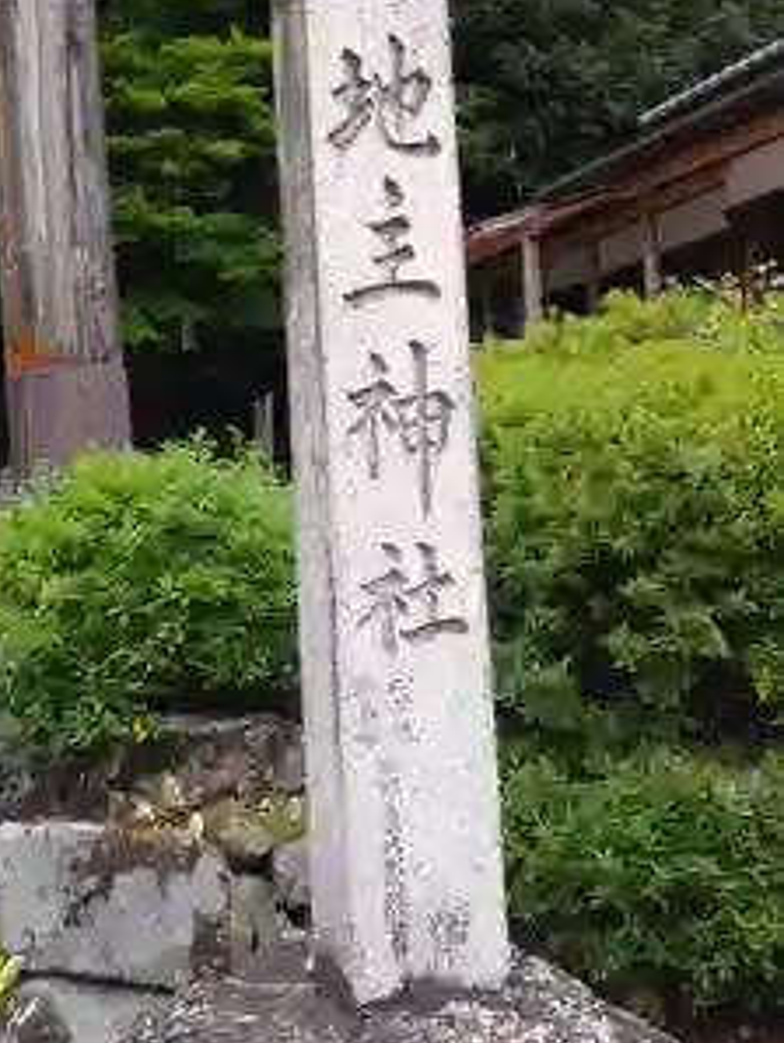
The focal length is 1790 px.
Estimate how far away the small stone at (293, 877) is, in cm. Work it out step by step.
Endpoints: (294, 841), (298, 925)
Actual size ≈ 19.4 cm
Size in the image = sqrt((298 - 294)^2 + (925 - 841)^2) = 84 px
Distance from the camera = focal length * actual size / size in the image = 1790 * 19.4 / 84 = 413.4 cm
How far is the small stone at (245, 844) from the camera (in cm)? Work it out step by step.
Endpoints: (218, 848), (274, 848)
Actual size ≈ 13.1 cm
Size in the image = 274 - 218 = 56 px
Distance from the camera = focal length * actual size / size in the image = 1790 * 13.1 / 56 = 418.7 cm
